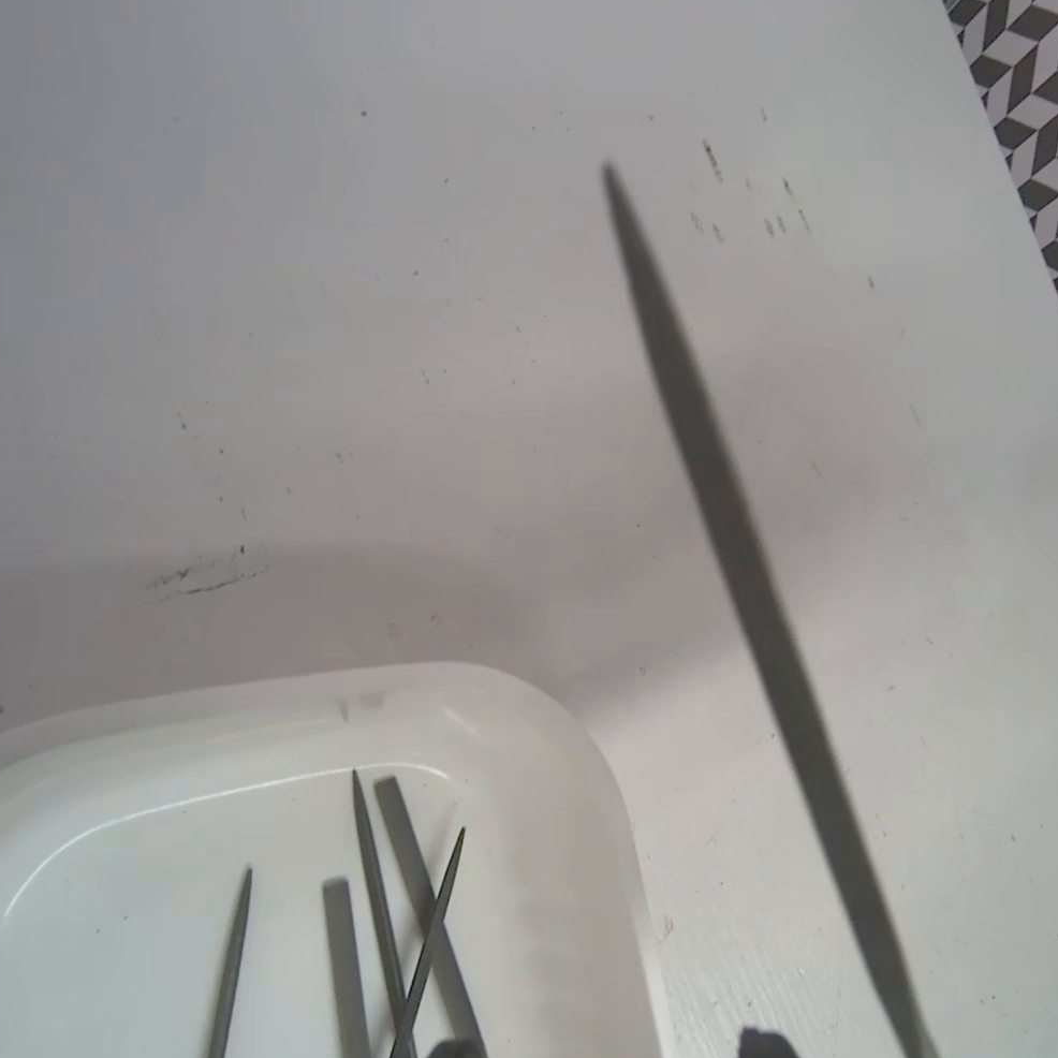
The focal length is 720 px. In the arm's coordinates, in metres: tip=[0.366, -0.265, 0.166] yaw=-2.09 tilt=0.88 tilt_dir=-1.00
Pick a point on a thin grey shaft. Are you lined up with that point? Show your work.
Thin grey shaft: at (232, 958)
Spot straight below the gripper: (312, 931)
Error right in the image ≈ -0.023 m
Error up in the image ≈ -0.006 m
Image right, in the arm's axes = (cos(yaw), sin(yaw)) = (cos(-2.09), sin(-2.09)) = (-0.496, -0.868)
Image up, in the arm's axes = (-sin(yaw), cos(yaw)) = (0.868, -0.496)
Move = error right * image right + error up * image up = -0.023 * (-0.496, -0.868) + (-0.006) * (0.868, -0.496) = (0.006, 0.023) m
New position = tip + move = (0.366, -0.265) + (0.006, 0.023) = (0.372, -0.242) m
Distance to move = sqrt(0.006^2 + 0.023^2) = 0.024 m
Lined up (within 0.02 m)? 0.024 >= 0.02, so no
